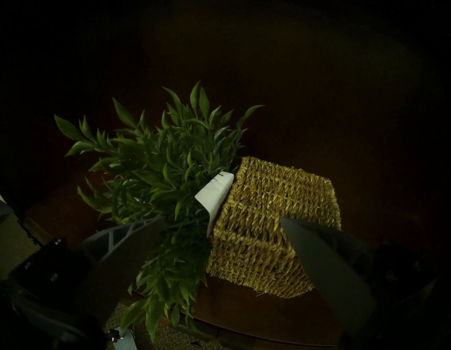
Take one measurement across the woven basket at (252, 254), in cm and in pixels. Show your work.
Actual size ≈ 16.2 cm
Edges: (255, 290), (297, 169)
Size in the image = sqrt((297 - 255)^2 + (290 - 169)^2) = 128 px
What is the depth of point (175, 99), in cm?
16.0
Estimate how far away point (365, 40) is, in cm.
18.1
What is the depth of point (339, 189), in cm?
33.8
